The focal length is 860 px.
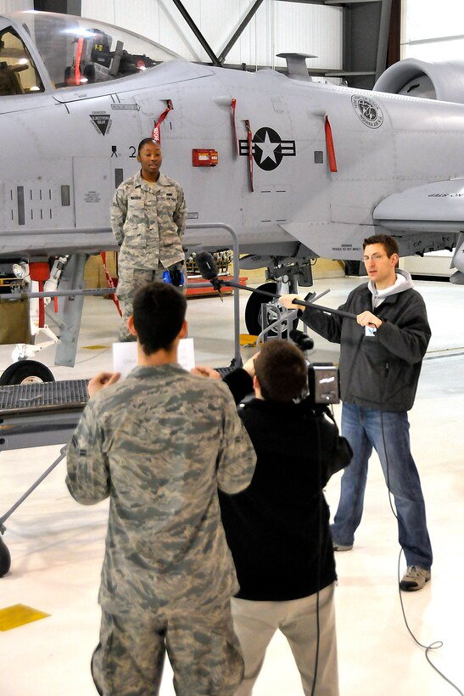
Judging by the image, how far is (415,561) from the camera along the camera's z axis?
4348 millimetres

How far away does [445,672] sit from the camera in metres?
3.53

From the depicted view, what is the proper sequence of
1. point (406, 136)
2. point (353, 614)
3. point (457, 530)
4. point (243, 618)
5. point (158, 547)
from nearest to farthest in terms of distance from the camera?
point (158, 547), point (243, 618), point (353, 614), point (457, 530), point (406, 136)

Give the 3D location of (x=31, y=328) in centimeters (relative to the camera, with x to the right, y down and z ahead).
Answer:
(-182, -17, 780)

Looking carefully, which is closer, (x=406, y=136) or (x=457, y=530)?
(x=457, y=530)

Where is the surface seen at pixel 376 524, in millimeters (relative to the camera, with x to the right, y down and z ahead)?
(881, 1075, 5230)

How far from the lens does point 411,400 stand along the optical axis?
4211mm

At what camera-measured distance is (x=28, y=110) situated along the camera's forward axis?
295 inches

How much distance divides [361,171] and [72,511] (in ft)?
19.0

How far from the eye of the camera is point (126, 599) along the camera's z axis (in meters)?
2.19

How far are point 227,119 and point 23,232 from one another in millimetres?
3147

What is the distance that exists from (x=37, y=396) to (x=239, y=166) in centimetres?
482

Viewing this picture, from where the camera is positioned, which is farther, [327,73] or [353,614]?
[327,73]

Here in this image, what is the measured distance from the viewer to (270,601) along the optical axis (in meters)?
2.57

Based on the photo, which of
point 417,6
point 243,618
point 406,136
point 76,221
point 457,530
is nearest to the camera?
point 243,618

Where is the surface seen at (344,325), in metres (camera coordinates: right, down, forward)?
(0.58, -0.11, 4.38)

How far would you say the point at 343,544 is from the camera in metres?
4.76

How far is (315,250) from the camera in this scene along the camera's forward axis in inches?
373

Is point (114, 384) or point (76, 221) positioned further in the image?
point (76, 221)

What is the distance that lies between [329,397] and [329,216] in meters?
7.04

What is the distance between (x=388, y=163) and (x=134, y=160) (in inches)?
132

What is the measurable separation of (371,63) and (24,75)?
17.2 m

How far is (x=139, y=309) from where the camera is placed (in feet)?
7.34
